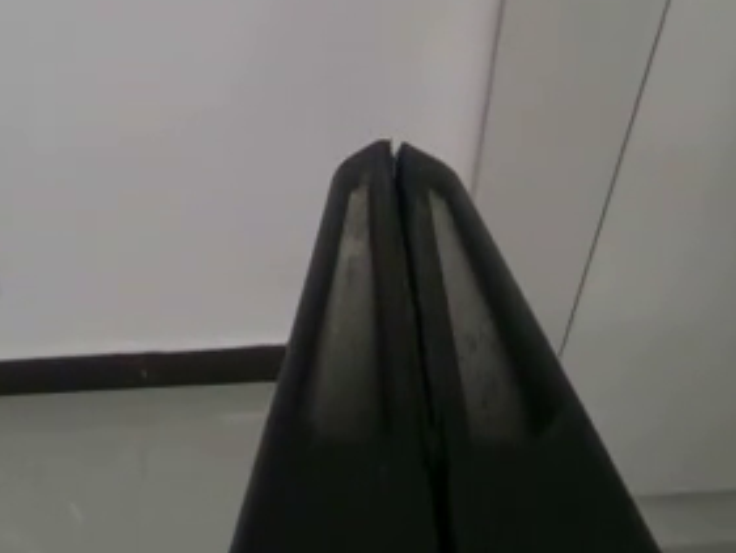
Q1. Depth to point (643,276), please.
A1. About 56.2 cm

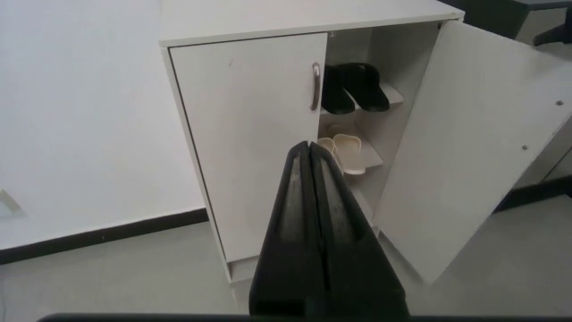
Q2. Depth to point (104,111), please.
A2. About 65.5 cm

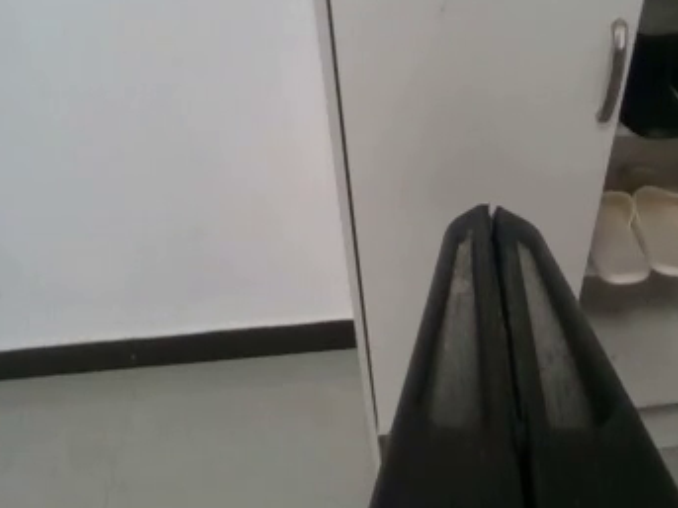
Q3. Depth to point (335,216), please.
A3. About 87.7 cm

